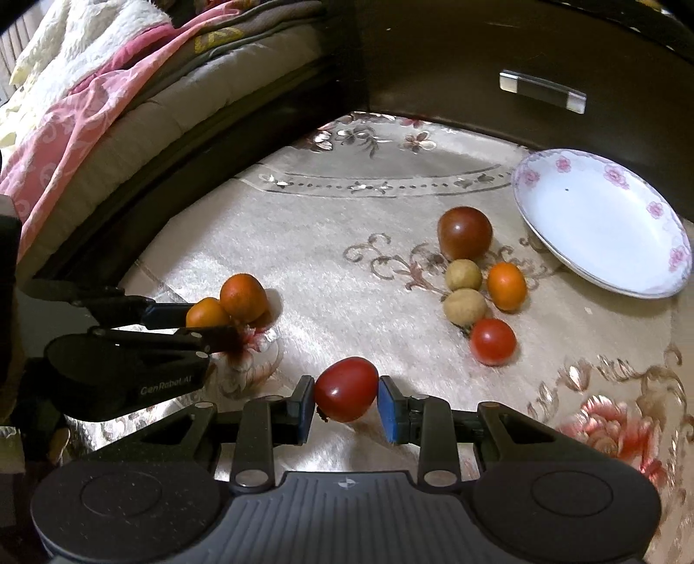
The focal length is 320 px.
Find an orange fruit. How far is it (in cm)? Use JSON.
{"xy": [507, 286], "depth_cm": 18.9}
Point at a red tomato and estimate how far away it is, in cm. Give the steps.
Location: (345, 390)
Edge pixels: (322, 413), (372, 364)
Size in pixels = sqrt((372 - 322)^2 + (413 - 364)^2) = 70 px
Actual size ≈ 3.1 cm
Depth = focal length * actual size / size in pixels = 320 * 3.1 / 70 = 14.2 cm
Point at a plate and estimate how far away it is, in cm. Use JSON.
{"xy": [596, 214], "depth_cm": 22.6}
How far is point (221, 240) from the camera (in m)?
0.286
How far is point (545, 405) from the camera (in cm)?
16.2
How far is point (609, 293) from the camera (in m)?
0.189
